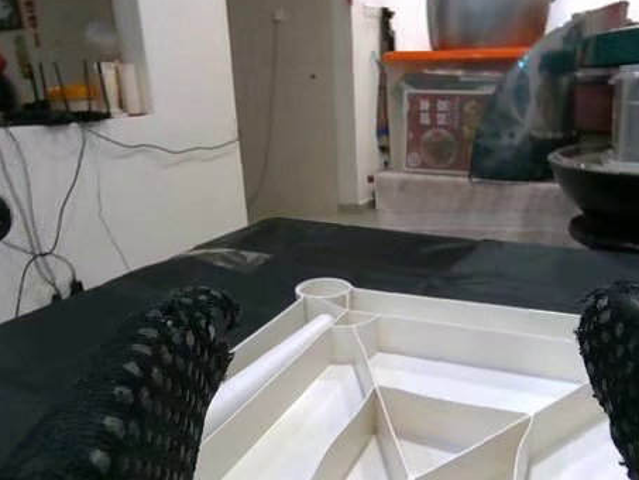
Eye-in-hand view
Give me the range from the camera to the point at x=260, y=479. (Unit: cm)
Approximately 32.5 cm.
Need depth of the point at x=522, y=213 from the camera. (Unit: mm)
The depth is 1218 mm.
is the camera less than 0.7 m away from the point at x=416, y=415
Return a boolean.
true
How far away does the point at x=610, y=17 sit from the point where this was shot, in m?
Maybe 1.156 m.
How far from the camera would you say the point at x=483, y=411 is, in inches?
Approximately 13.0 in.
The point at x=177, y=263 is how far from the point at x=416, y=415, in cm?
It's about 48.9 cm.
